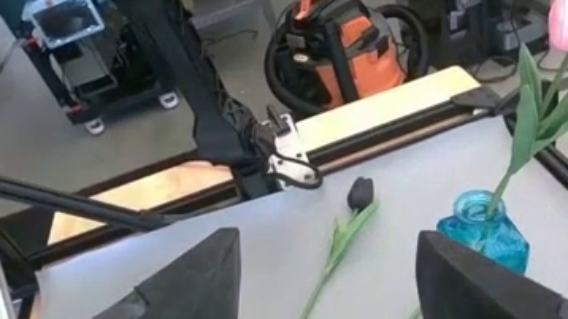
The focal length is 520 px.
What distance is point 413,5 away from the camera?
2442 mm

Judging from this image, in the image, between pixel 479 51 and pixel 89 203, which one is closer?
pixel 89 203

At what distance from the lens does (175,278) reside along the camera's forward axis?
78mm

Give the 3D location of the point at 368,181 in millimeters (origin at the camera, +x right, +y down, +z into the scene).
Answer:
(112, 30, 683)

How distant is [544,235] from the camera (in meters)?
0.57

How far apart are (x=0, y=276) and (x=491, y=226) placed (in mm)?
616

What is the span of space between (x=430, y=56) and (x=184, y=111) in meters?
1.28

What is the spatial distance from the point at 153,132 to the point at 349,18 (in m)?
1.26

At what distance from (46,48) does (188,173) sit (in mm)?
2068

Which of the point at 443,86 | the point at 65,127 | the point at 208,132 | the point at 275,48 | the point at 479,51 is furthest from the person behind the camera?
the point at 65,127

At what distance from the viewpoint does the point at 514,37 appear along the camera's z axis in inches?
89.46

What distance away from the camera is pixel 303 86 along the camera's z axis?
6.590 ft

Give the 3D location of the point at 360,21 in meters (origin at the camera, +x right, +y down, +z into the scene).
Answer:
(0.287, -0.516, 1.923)

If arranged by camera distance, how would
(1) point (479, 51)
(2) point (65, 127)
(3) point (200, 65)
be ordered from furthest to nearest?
1. (2) point (65, 127)
2. (1) point (479, 51)
3. (3) point (200, 65)

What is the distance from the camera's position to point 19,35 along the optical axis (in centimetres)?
250.5

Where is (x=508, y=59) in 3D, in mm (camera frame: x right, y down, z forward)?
(1013, -451, 2314)

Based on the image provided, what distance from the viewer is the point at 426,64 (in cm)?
213.5

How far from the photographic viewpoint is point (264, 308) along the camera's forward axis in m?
0.60

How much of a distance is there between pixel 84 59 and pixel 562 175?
8.526 feet

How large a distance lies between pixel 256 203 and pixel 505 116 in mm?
375

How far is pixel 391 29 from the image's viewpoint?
6.917 feet

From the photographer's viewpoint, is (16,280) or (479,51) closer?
(16,280)

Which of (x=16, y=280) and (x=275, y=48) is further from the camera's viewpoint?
(x=275, y=48)
